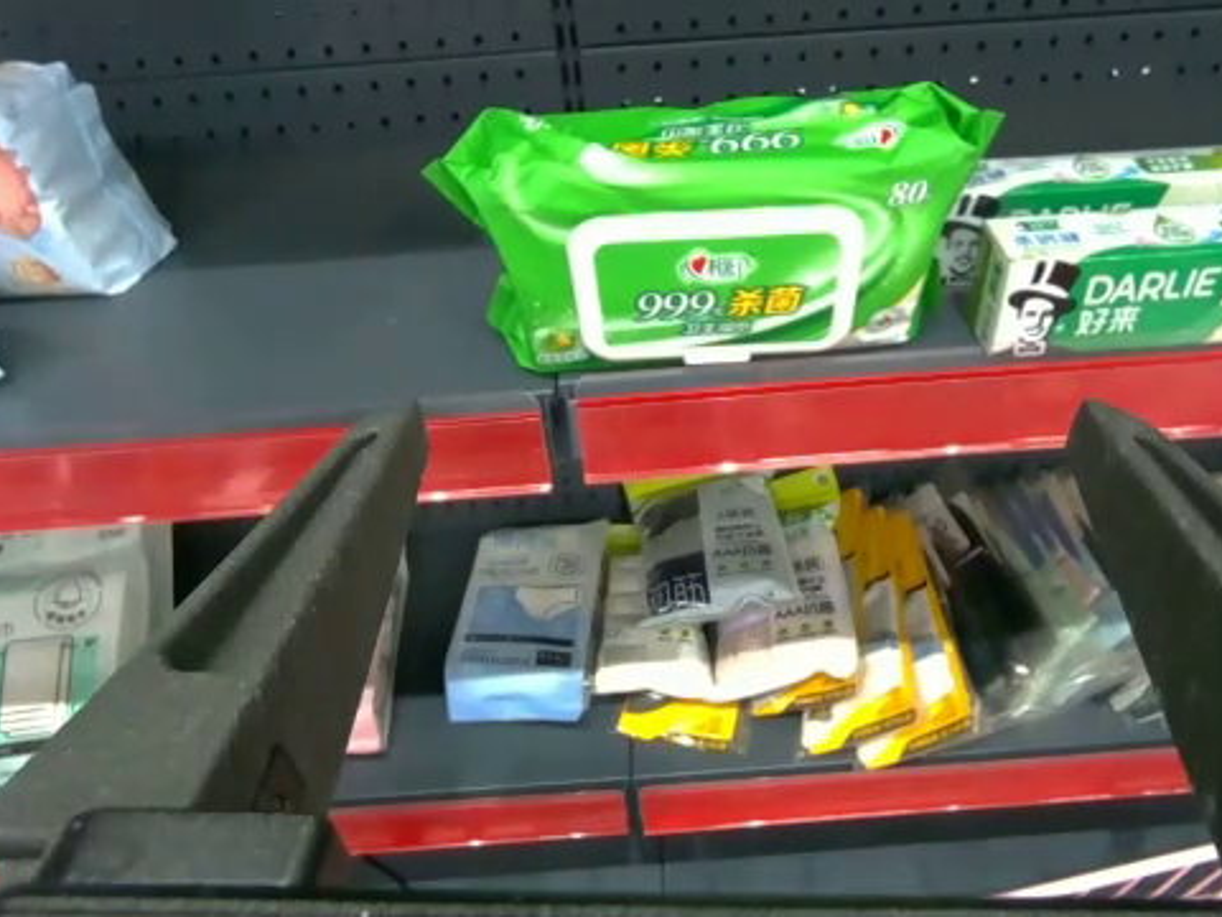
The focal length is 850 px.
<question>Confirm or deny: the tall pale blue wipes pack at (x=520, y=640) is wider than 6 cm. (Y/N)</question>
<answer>Y</answer>
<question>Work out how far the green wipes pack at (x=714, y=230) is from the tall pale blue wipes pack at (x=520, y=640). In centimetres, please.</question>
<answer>49.3</answer>
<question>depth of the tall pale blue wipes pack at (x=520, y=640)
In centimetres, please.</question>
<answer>72.7</answer>
